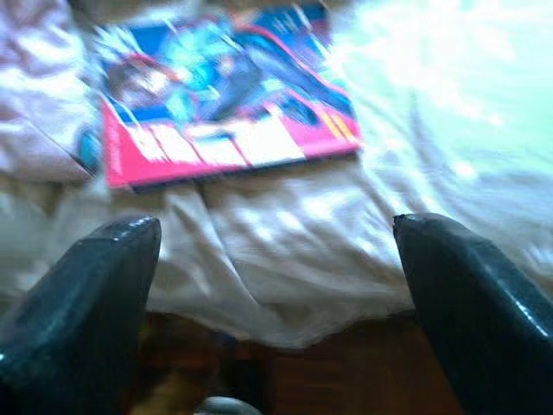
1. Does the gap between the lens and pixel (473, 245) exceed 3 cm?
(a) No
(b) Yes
(b)
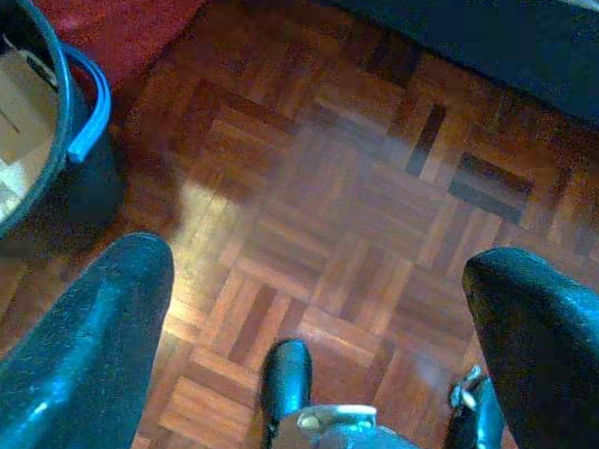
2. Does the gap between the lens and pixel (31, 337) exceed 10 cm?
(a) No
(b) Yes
(a)
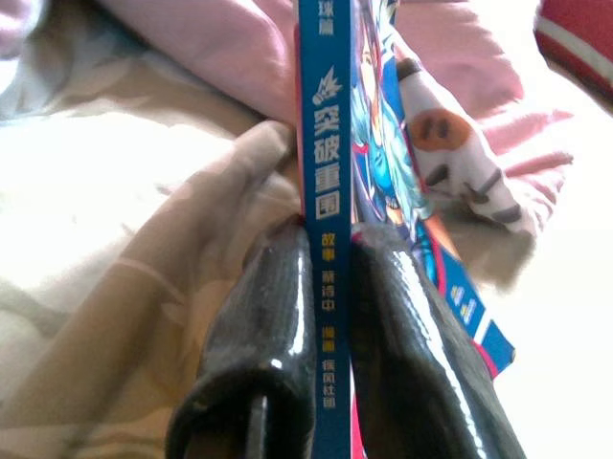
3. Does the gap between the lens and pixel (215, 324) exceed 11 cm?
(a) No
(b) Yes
(a)
